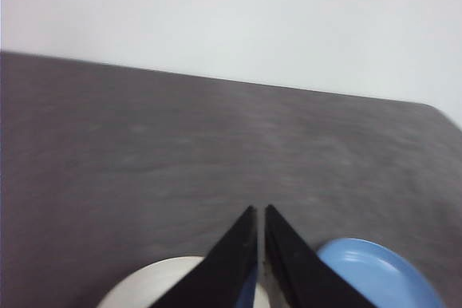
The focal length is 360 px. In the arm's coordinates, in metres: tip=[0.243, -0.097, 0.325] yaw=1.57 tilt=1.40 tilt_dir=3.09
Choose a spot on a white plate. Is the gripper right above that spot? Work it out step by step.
White plate: pixel (152, 293)
Spot straight below the gripper: below the image
Gap right in the image ~ -0.033 m
Gap up in the image ~ 0.161 m
Image right, in the arm's axes = (cos(yaw), sin(yaw)) = (cos(1.57), sin(1.57)) = (0.001, 1.000)
Image up, in the arm's axes = (-sin(yaw), cos(yaw)) = (-1.000, 0.001)
Move = gap right * image right + gap up * image up = -0.033 * (0.001, 1.000) + 0.161 * (-1.000, 0.001) = (-0.161, -0.033) m
Goal = tip + move = (0.243, -0.097) + (-0.161, -0.033) = (0.082, -0.130) m
Length of the move = sqrt((-0.161)**2 + (-0.033)**2) = 0.164 m
Lined up (within 0.02 m)? 0.164 >= 0.02, so no
